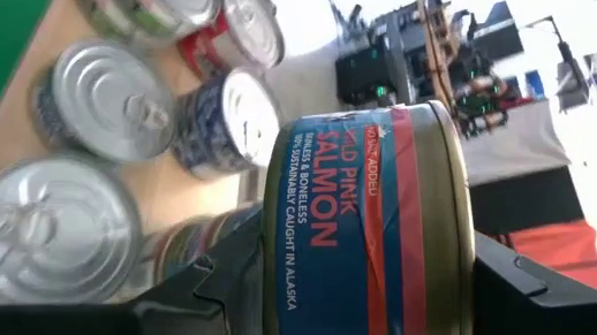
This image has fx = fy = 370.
How far is the surface at 293,68 beyond the salmon tin at 363,251 as seen from the camera?
1: 2750 millimetres
2: 1557 millimetres
3: 4858 millimetres
4: 881 millimetres

1

How far is the surface at 164,93 beyond the surface at 379,266 as seen from the camera?
1: 306 millimetres
2: 204 millimetres

2

How far is the surface at 339,24 beyond the surface at 440,138 as seen from the camera?
1: 6784 millimetres
2: 2106 millimetres
3: 3779 millimetres

3

